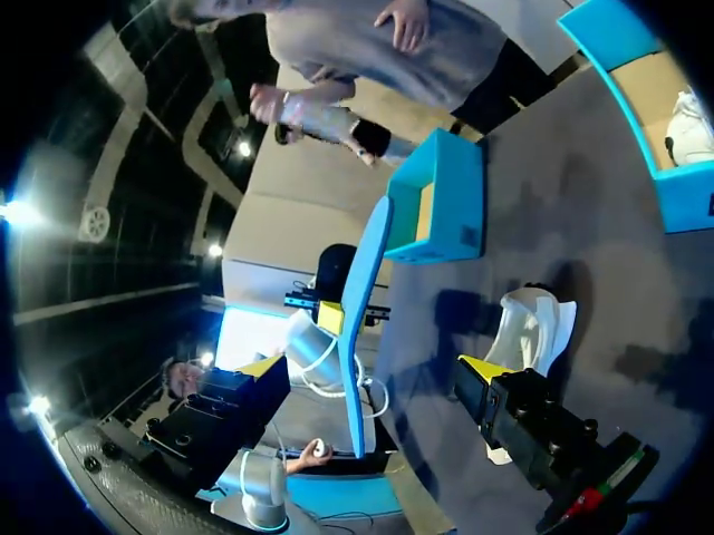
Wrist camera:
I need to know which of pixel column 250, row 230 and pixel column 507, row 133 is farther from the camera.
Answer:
Pixel column 250, row 230
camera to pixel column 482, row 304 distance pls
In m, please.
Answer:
0.46 meters
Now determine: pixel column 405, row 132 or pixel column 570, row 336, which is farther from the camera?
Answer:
Pixel column 405, row 132
